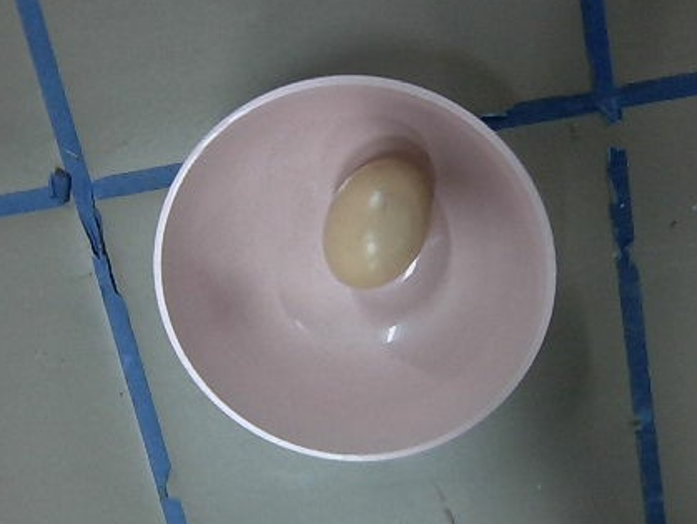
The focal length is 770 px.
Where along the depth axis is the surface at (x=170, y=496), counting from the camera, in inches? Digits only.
14.3
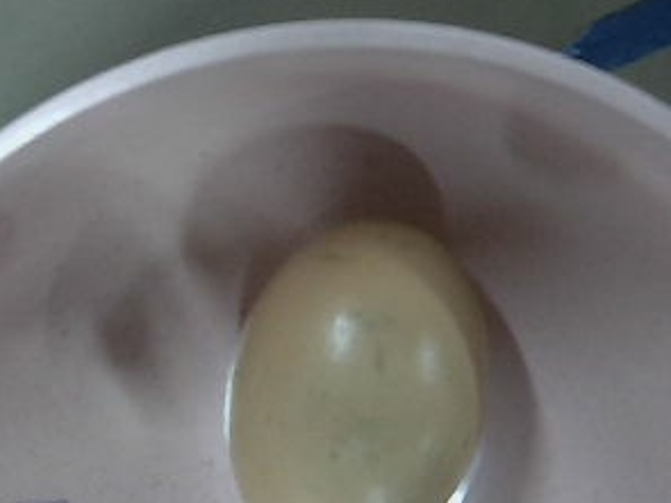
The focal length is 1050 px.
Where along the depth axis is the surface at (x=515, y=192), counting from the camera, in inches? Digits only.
6.9
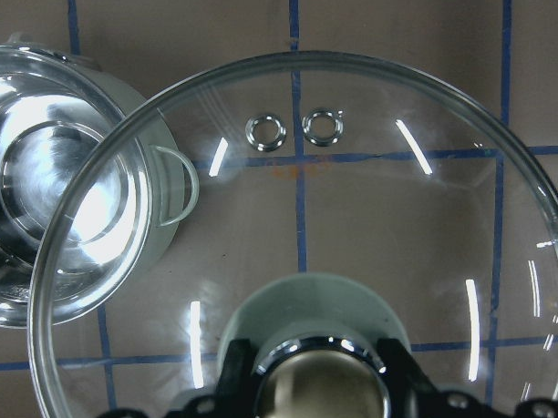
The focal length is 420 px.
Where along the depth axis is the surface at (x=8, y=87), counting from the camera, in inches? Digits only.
15.4
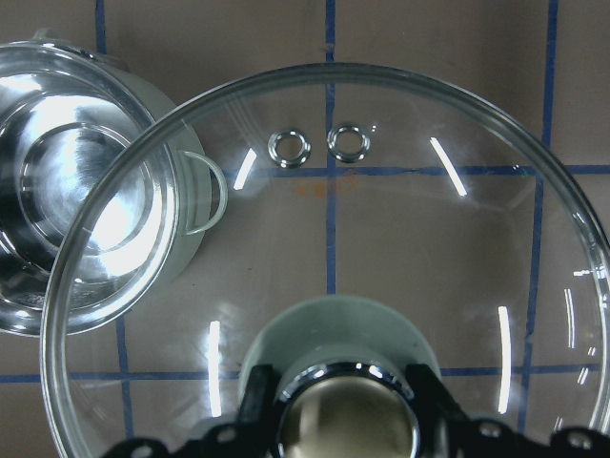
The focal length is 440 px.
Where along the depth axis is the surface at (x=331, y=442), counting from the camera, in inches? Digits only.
4.8
